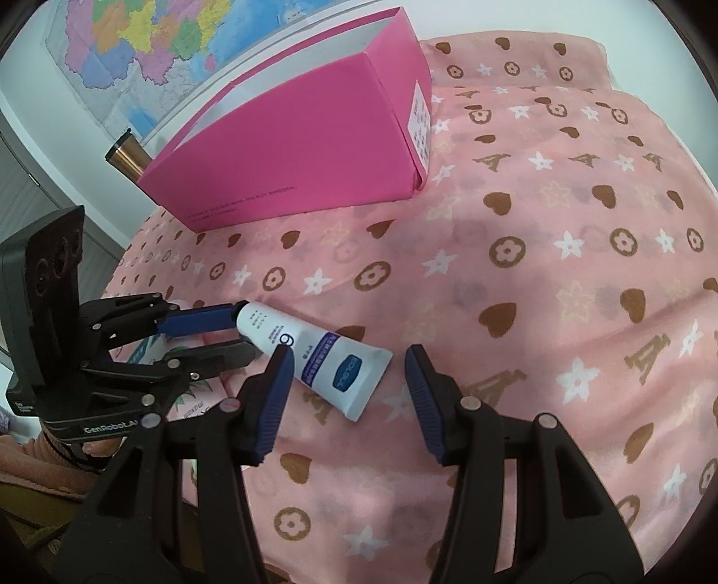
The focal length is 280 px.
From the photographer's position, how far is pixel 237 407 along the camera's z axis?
2.88 inches

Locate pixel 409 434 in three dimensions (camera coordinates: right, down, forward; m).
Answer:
(0.026, 0.065, 0.103)

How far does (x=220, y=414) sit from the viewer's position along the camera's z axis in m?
0.069

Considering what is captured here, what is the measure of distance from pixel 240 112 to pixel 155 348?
0.189 m

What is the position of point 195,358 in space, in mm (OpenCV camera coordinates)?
(-81, 40, 127)

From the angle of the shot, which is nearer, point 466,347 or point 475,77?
point 466,347

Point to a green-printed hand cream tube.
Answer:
(189, 395)

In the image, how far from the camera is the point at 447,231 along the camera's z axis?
15.1cm

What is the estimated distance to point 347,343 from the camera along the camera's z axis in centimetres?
13.0

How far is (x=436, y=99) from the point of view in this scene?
0.808 ft

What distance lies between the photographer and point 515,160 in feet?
0.505

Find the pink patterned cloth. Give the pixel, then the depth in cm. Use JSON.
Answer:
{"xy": [539, 270], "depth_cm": 11.4}

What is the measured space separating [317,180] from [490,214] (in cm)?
11.8

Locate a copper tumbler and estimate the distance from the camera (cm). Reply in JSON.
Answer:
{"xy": [128, 157], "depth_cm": 39.8}

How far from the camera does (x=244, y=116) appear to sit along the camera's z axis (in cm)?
14.1

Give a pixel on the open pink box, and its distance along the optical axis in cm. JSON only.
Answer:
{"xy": [314, 135], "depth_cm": 14.9}

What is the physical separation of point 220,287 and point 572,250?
25.4 centimetres

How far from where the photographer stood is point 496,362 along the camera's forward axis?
103mm

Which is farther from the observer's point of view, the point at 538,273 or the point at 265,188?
the point at 265,188

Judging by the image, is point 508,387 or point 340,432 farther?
point 340,432

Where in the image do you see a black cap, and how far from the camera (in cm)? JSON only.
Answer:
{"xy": [239, 308], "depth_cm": 17.7}
